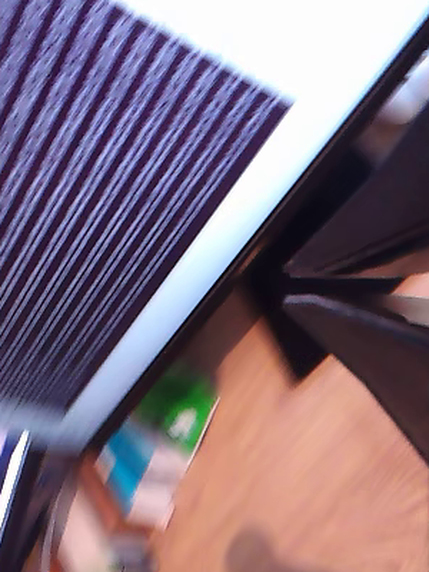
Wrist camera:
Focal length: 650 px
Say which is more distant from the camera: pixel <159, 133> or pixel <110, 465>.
pixel <110, 465>
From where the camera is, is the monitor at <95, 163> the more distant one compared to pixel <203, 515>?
no
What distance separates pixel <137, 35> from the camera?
0.374 m
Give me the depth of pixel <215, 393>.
0.689 m
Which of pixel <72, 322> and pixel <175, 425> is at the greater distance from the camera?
pixel <175, 425>
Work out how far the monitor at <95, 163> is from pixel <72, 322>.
0.146 m
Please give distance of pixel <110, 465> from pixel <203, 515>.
0.123 m
